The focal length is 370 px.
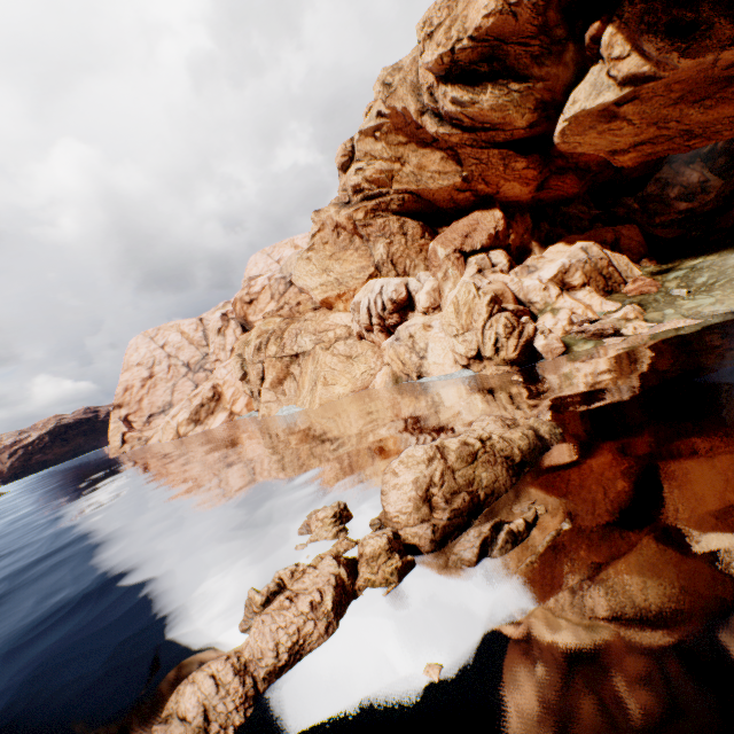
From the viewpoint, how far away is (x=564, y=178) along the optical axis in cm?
3950

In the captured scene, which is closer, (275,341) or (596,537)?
(596,537)

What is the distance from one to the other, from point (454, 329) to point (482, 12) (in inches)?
906

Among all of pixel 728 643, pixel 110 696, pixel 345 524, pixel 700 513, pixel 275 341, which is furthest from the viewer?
pixel 275 341

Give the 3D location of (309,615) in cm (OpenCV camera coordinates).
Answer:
(-154, 661, 977)

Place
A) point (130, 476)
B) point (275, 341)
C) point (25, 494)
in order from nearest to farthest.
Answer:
point (130, 476) < point (275, 341) < point (25, 494)

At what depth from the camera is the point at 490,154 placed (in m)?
35.4

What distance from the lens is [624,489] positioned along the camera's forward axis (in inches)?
445

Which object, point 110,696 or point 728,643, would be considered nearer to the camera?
point 728,643

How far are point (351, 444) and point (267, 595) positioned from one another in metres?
15.3

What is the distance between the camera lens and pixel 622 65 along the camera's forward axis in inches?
949

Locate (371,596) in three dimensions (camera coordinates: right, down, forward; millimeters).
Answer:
(116, 6628, 10578)

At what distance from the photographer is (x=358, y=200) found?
165 ft

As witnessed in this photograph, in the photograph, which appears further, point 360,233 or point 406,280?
point 360,233

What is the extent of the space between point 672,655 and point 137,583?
1931cm

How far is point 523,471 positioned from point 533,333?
1889cm

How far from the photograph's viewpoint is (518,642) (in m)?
7.68

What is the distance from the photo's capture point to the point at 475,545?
10.4 meters

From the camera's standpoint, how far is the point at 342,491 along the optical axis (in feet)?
61.1

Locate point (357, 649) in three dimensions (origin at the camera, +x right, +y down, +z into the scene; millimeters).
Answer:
(-238, 6909, 8969)

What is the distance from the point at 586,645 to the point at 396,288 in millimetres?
44322

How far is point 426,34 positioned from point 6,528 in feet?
215

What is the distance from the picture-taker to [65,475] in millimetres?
76688
